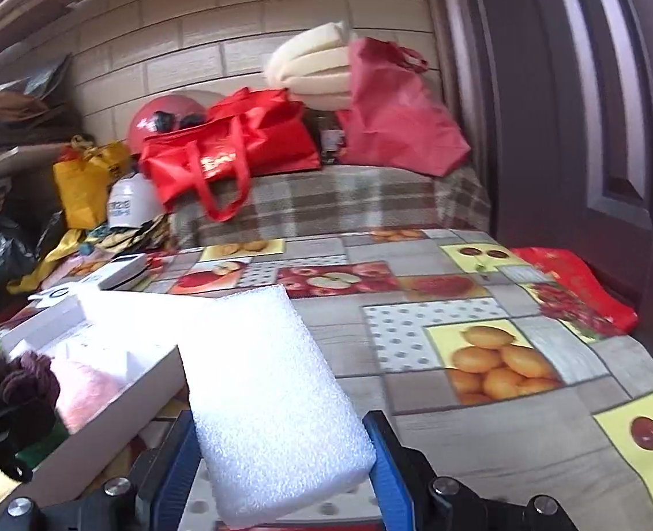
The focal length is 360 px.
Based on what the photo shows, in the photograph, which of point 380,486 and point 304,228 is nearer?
point 380,486

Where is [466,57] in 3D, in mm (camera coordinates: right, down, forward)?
(365, -540, 745)

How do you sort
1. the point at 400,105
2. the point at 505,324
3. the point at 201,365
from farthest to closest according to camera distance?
the point at 400,105, the point at 505,324, the point at 201,365

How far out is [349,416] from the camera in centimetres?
10.3

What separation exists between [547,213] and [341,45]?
616mm

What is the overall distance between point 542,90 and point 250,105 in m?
0.694

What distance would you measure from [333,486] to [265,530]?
93 millimetres

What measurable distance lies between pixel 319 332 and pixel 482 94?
0.748 m

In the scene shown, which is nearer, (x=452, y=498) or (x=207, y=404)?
(x=452, y=498)

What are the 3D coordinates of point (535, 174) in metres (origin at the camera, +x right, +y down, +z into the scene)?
(0.494, -0.233, 0.721)

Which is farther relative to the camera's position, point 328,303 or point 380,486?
point 328,303

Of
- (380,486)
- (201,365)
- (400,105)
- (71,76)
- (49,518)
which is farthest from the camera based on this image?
(71,76)

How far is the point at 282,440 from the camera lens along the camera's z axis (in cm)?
9.5

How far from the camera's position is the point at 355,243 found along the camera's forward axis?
62.3cm

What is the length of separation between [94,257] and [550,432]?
39.00 inches

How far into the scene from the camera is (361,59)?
2.229 feet

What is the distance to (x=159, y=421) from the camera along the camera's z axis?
0.724 ft

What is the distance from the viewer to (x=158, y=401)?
0.751ft

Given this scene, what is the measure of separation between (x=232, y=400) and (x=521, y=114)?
85.7cm

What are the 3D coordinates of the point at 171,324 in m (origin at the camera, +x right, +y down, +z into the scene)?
(-0.160, 0.058, 0.340)

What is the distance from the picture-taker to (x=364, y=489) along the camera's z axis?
0.167 metres

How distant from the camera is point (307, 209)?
2.566 feet

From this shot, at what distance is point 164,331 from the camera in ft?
1.128
